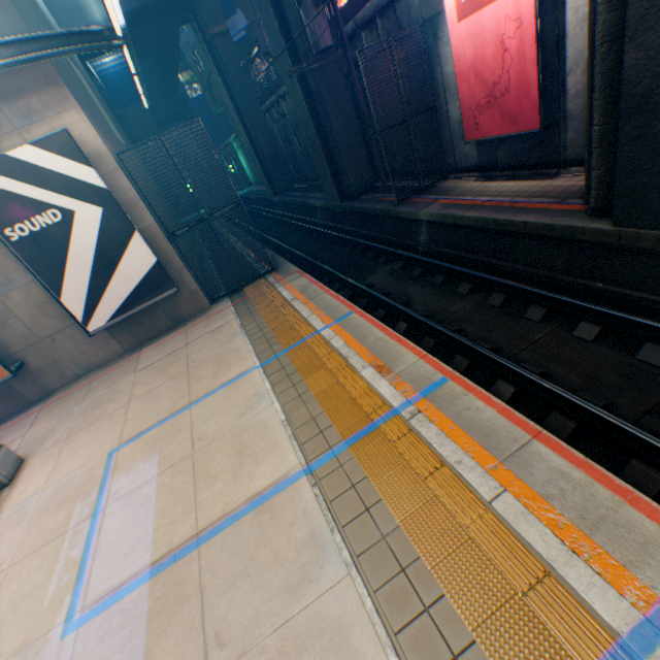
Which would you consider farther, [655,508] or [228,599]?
[228,599]

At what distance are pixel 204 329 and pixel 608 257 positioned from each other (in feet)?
32.3

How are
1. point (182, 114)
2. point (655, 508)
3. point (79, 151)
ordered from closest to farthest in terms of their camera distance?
point (655, 508), point (79, 151), point (182, 114)

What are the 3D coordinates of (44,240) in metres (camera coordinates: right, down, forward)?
(-7.01, -2.19, 8.11)

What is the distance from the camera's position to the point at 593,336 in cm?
586

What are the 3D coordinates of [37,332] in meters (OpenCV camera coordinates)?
(-8.38, 0.07, 9.46)

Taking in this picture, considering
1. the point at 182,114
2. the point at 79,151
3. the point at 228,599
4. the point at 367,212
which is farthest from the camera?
the point at 182,114

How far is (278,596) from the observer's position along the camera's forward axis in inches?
128

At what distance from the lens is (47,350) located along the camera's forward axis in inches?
383

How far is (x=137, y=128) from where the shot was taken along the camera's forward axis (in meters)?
47.4

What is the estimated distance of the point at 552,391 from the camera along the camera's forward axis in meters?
5.01

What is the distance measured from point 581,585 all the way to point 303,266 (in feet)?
44.6

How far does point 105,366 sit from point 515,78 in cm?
1405

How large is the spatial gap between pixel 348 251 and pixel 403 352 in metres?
9.54

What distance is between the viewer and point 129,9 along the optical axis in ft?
65.5

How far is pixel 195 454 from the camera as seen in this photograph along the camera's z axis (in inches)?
213

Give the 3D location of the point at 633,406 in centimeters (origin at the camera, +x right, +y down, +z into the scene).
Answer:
(433, 109, 470)

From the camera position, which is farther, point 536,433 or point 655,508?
point 536,433

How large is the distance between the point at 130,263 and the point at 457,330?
340 inches

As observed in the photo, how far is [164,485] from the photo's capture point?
16.8ft

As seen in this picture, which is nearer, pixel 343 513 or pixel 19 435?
pixel 343 513

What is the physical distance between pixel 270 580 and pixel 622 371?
584cm

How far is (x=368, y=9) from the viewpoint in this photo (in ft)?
39.3
